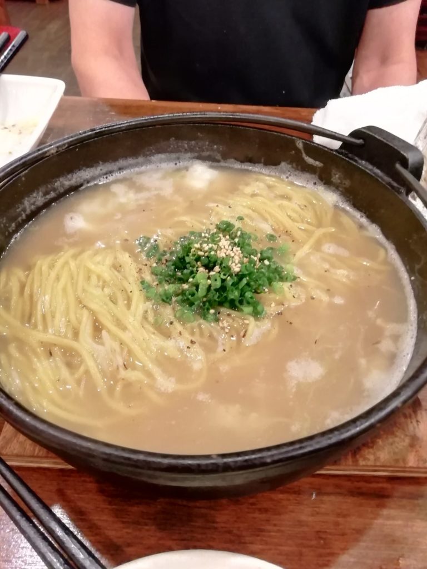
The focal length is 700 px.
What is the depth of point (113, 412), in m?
0.35
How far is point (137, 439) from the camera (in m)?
0.34
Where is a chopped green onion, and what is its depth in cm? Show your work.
Pixel: (214, 273)
Edge pixels: (141, 281), (292, 269)
Span in the image = √((292 - 141)² + (281 - 269)²) = 151 px
Physical span ≈ 8.5 cm
Depth = focal length × physical span / span in the image = 700 × 8.5 / 151 = 39.4 cm
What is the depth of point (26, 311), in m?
0.39
